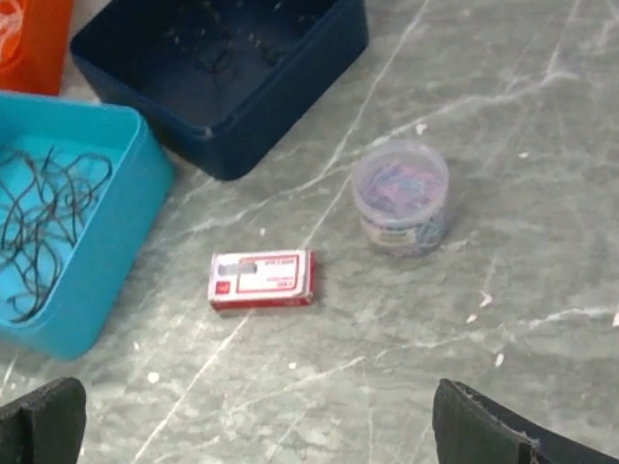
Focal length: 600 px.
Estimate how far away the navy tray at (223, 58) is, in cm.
48.5
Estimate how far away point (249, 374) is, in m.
0.401
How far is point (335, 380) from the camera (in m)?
0.385
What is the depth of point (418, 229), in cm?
37.3
